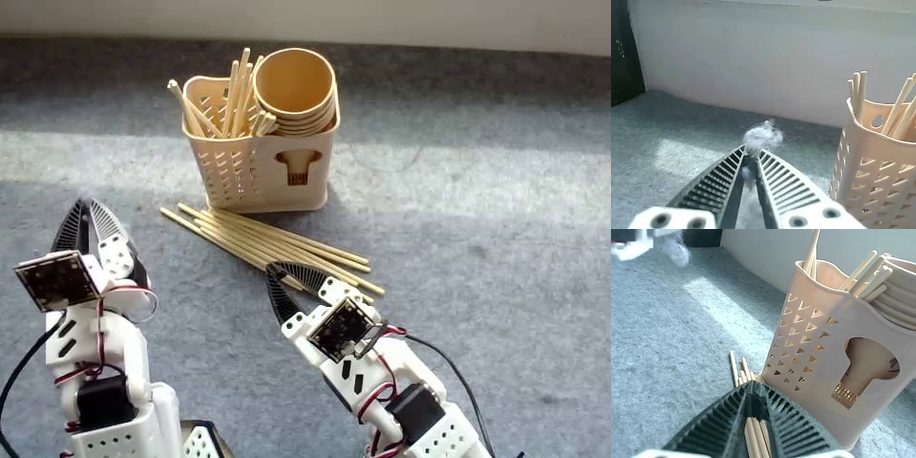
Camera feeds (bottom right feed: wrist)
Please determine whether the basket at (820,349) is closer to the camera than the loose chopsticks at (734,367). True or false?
true
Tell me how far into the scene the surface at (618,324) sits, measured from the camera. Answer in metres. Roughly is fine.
I'd estimate 0.32 metres.
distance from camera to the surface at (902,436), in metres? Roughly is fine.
The depth is 0.29 metres.
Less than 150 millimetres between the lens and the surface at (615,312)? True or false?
false
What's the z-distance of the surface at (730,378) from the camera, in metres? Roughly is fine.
It's about 0.30 metres away.
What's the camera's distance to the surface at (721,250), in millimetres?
That's 739 millimetres.
